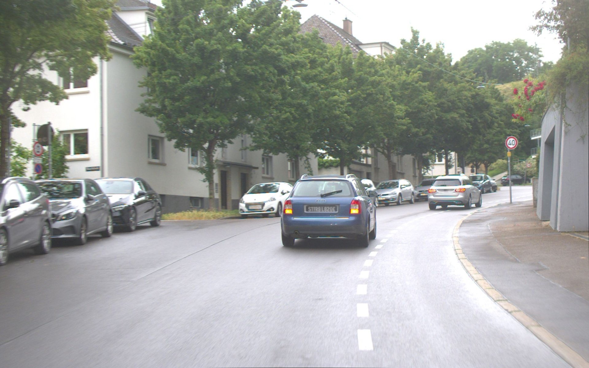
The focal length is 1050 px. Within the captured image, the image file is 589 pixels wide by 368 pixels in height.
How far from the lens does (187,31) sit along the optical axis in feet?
142

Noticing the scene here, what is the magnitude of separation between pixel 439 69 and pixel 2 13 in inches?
2104

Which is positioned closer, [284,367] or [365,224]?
[284,367]

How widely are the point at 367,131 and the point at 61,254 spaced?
145 ft

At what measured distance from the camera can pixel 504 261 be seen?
55.6 feet

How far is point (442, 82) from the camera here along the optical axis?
75.8m

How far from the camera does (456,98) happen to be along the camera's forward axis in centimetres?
7386

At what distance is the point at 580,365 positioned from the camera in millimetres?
8071

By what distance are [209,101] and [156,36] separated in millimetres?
3458

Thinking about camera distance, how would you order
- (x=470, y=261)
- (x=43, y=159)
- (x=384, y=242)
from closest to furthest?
(x=470, y=261), (x=384, y=242), (x=43, y=159)

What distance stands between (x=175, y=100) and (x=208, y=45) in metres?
2.58

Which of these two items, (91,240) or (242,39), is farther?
(242,39)

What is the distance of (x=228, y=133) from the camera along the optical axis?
150 feet

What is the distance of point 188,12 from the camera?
140 feet

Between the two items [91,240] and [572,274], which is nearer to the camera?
[572,274]

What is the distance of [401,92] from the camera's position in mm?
67093

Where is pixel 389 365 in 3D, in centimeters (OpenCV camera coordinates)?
(75, 143, 816)

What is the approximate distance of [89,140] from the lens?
160 feet

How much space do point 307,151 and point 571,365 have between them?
44.5 meters

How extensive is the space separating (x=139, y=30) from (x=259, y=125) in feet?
24.3

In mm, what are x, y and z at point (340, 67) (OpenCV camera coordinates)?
(2388, -5641, 52797)

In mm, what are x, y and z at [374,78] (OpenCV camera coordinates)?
(4567, -5631, 58640)

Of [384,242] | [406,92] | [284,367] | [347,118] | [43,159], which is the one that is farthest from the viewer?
[406,92]
